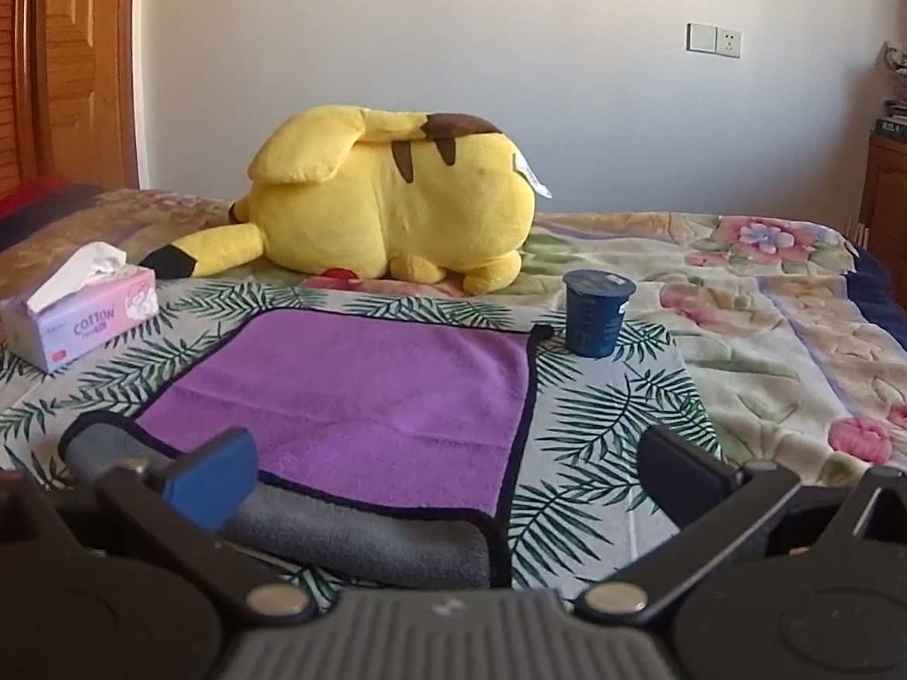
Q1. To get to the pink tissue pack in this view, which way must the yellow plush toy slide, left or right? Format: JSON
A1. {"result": "left"}

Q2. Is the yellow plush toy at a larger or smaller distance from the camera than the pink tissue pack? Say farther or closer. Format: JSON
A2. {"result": "farther"}

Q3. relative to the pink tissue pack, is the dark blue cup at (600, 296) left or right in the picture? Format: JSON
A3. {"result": "right"}

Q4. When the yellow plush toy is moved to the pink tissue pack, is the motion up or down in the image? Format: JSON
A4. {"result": "down"}

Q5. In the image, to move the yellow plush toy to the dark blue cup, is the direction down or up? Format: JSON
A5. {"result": "down"}

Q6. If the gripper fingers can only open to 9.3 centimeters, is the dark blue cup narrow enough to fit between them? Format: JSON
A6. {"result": true}

